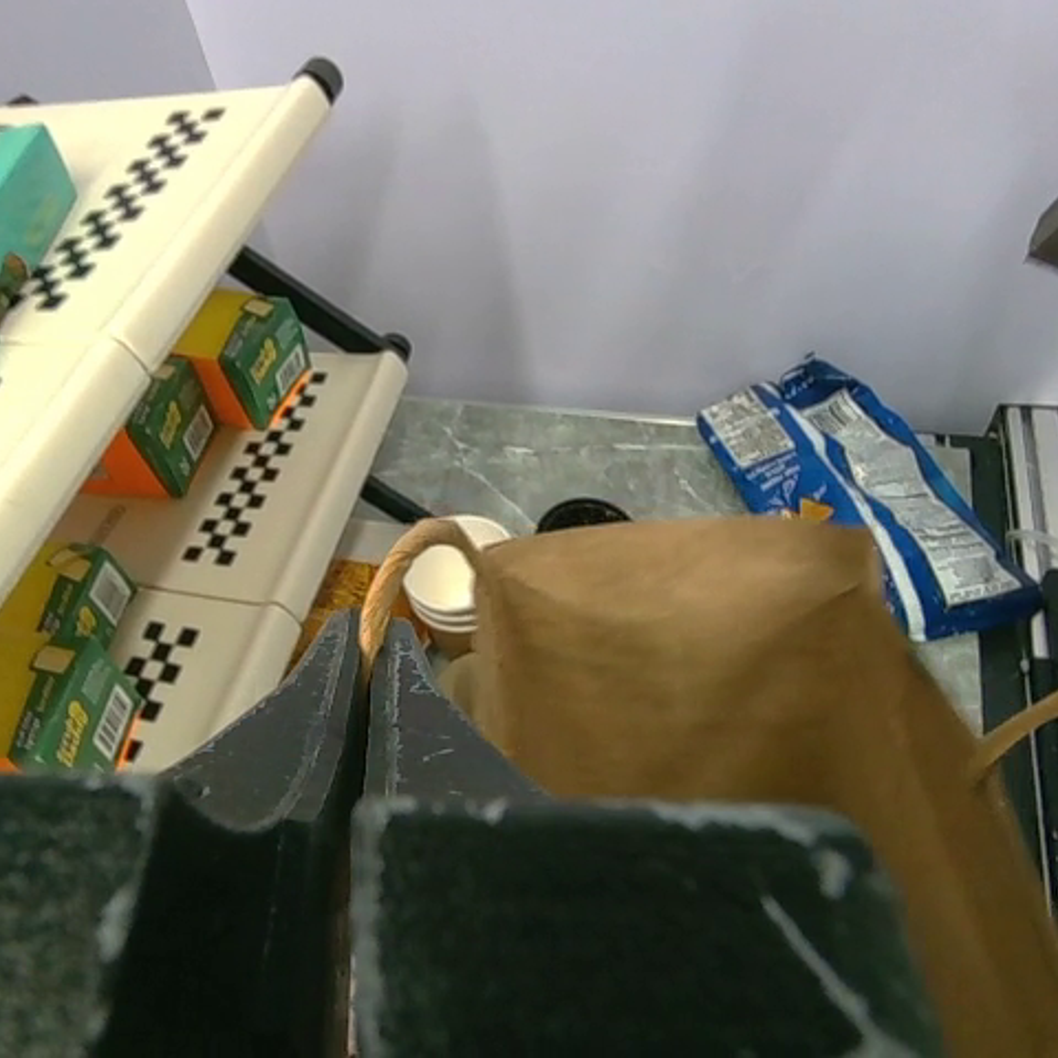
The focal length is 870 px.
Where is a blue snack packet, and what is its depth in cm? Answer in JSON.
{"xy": [807, 446], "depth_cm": 73.5}
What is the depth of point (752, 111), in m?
0.66
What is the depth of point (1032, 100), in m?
0.60
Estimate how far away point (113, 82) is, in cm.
66.8
